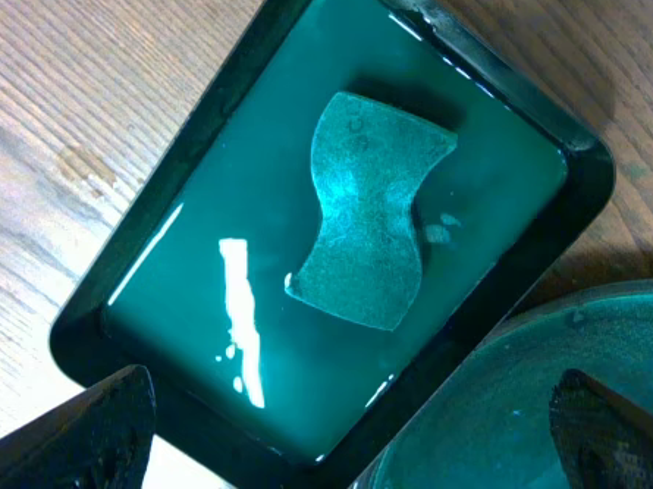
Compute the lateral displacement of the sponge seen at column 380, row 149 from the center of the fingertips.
0.016 metres to the right
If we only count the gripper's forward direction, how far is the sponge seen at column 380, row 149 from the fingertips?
Around 0.180 metres
